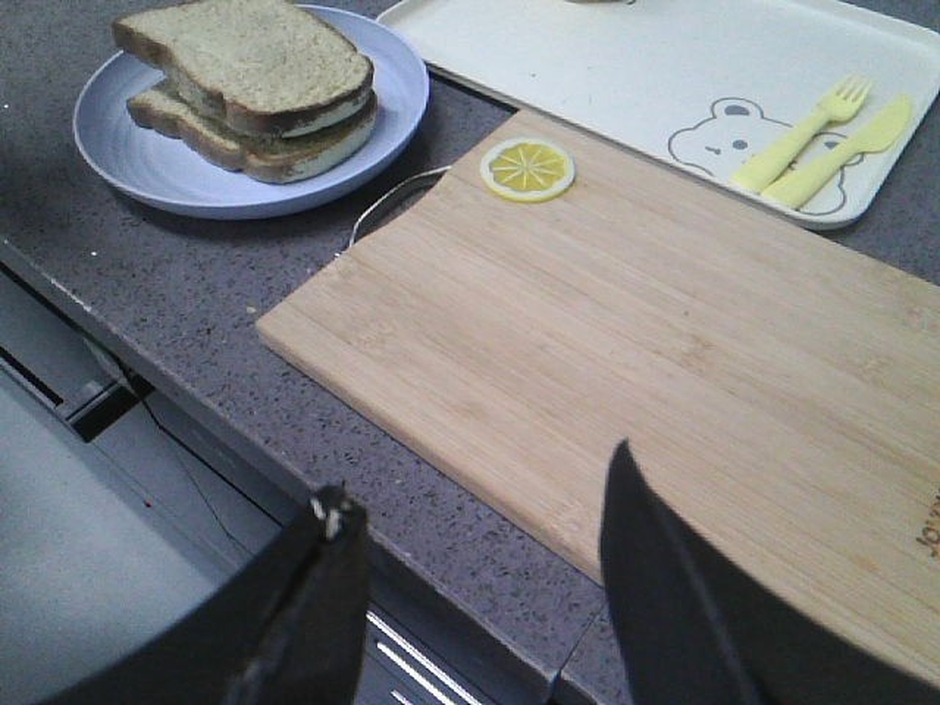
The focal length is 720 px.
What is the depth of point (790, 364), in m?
0.350
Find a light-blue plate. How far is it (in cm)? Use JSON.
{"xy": [149, 165], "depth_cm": 46.8}
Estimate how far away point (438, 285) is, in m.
0.384
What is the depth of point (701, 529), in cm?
29.8
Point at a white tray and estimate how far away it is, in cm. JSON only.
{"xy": [691, 81], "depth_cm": 53.0}
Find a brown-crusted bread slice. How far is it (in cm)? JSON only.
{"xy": [262, 66], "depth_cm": 44.2}
